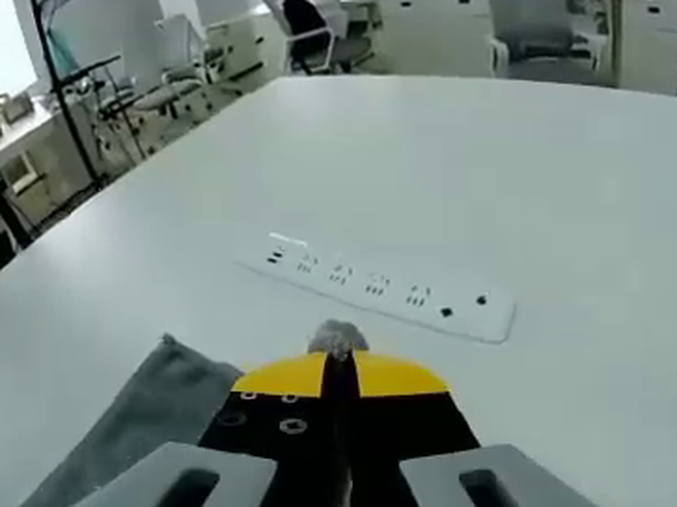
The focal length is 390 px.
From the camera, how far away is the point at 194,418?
0.299 meters

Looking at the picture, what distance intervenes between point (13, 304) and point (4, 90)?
4275 millimetres

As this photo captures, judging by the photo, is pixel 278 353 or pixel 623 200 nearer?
pixel 278 353

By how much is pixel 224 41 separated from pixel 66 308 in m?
3.667

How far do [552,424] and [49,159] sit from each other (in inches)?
128.13

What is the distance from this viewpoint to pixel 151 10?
3763mm

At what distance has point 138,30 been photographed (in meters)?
3.737

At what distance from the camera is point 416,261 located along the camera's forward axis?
1.294ft

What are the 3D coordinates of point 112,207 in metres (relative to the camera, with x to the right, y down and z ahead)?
(-0.398, -0.066, 0.615)

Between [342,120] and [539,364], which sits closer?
[539,364]

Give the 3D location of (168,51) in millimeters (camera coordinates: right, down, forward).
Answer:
(-1421, -1623, 2734)

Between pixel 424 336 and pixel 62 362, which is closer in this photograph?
pixel 424 336

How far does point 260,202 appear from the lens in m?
0.537

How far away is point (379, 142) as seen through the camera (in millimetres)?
602

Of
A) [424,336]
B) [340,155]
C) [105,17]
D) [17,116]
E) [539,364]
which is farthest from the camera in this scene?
[105,17]

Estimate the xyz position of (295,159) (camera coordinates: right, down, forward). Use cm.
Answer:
(-6.8, -14.8, 61.0)

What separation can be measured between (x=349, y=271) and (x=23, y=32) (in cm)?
478.4

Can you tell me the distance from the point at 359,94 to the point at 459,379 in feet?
2.165

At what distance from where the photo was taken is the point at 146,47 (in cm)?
389.6

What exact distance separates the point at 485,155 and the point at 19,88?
4.719 meters

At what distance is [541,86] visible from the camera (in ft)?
2.128

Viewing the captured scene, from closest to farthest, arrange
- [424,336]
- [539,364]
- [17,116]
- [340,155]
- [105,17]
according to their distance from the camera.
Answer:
[539,364]
[424,336]
[340,155]
[17,116]
[105,17]

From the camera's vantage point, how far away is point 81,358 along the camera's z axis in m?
0.364
